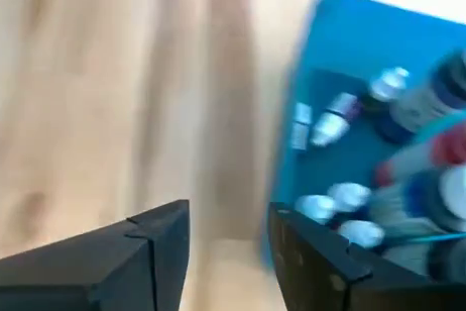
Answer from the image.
(1) State the distance between the gripper fingertips and the box at [347, 127].
Solution: Around 7.0 inches.
